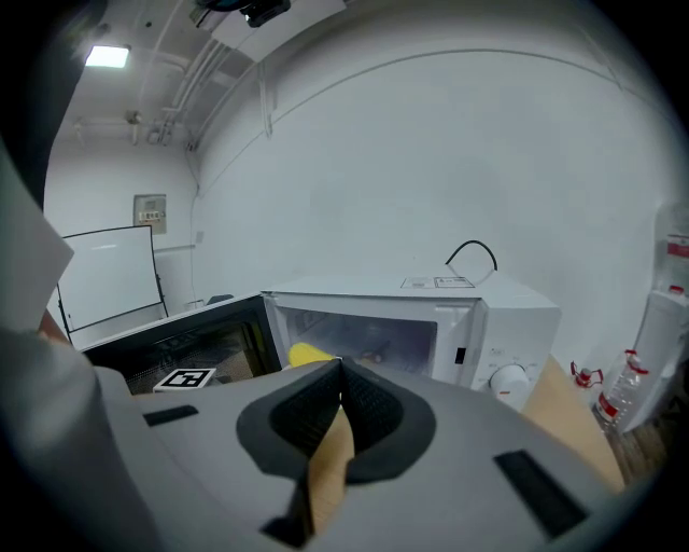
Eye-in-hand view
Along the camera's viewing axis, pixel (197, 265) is 1681 mm out.
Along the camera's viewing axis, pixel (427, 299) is 158 mm out.
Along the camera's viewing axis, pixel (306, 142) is 766 mm out.
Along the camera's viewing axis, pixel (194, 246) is 1641 mm out.
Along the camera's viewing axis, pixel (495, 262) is 288 mm out.
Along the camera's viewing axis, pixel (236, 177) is 1118 mm out.
